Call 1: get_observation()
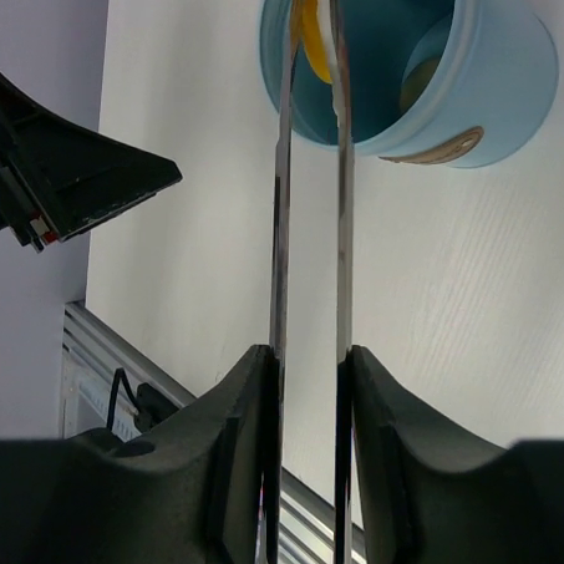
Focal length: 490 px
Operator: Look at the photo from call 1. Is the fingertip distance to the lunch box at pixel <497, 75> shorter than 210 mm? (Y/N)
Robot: Y
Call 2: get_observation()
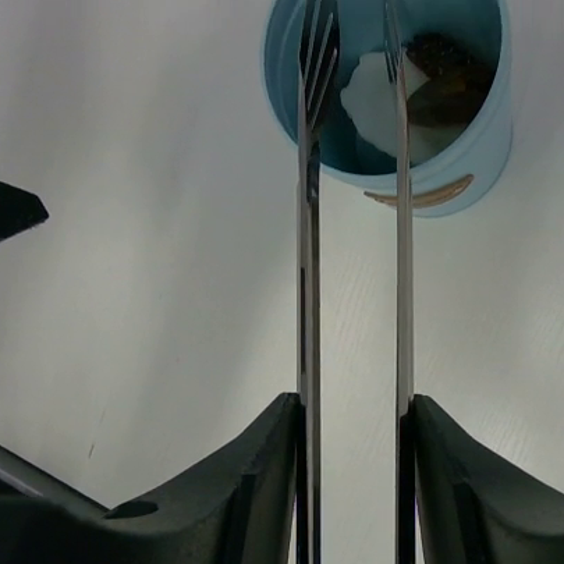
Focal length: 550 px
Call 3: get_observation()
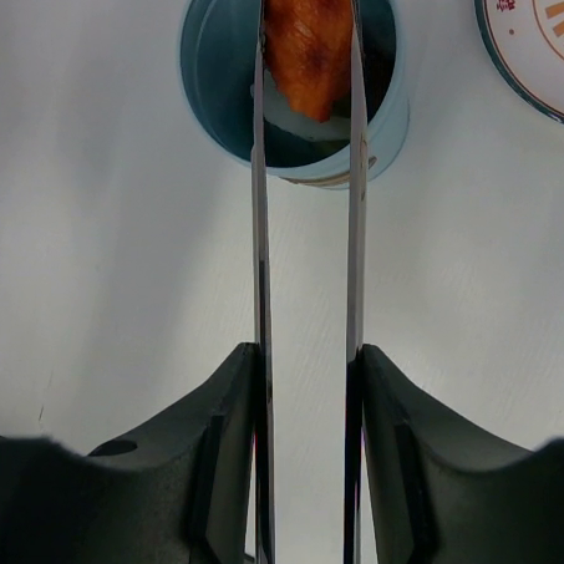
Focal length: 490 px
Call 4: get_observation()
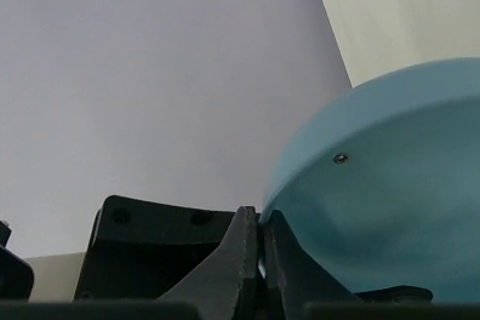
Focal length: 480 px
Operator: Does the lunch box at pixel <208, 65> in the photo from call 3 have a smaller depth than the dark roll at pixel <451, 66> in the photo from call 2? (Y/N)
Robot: Y
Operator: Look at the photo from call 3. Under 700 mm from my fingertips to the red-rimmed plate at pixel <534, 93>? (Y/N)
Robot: Y
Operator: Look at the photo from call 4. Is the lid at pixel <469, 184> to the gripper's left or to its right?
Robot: right
